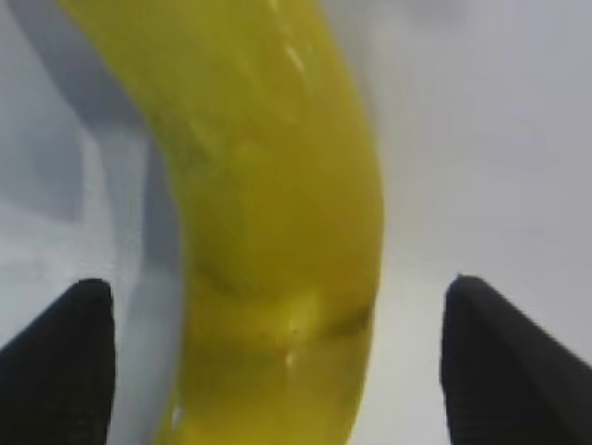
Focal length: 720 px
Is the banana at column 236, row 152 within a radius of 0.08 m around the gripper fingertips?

Yep.

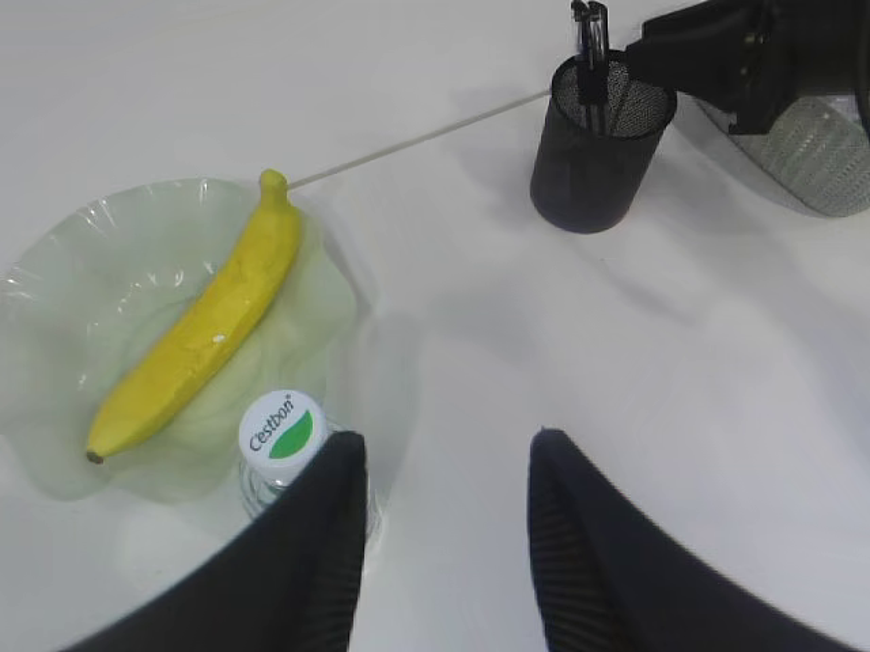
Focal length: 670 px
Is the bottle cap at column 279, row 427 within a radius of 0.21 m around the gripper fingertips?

Yep.

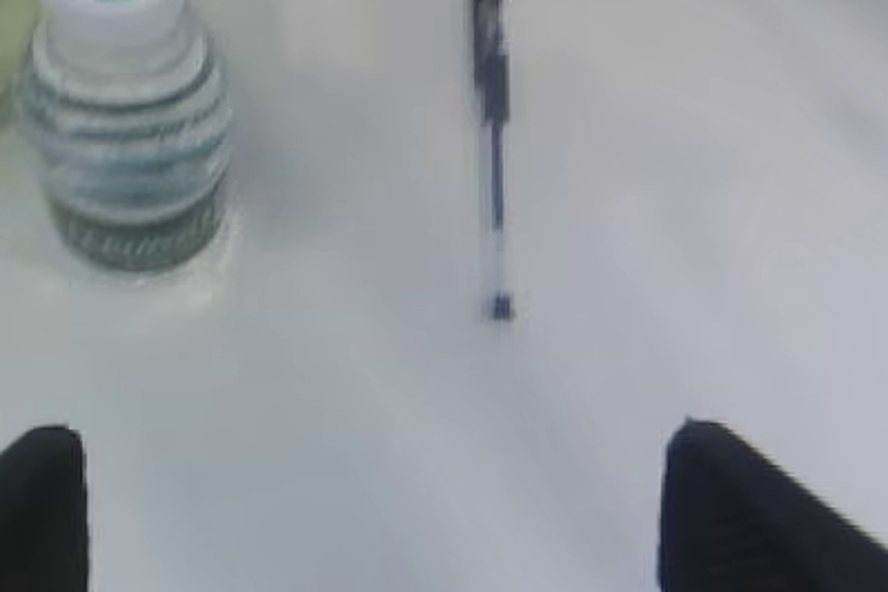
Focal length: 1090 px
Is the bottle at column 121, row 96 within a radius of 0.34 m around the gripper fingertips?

Yep.

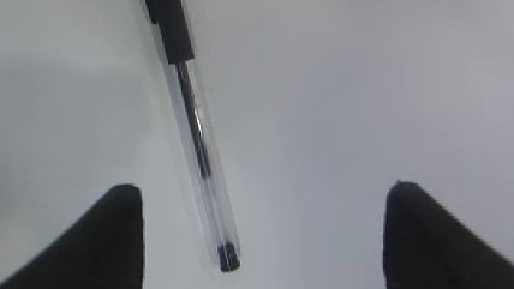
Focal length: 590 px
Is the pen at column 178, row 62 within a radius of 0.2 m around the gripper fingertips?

Yep.

